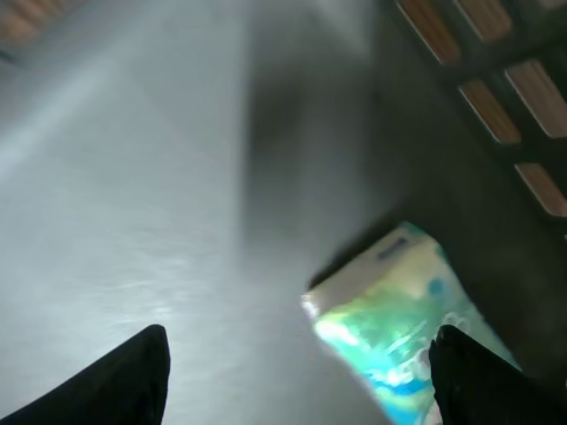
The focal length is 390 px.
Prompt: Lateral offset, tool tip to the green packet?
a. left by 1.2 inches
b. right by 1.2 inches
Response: b

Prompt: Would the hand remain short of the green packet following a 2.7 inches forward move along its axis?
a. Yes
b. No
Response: b

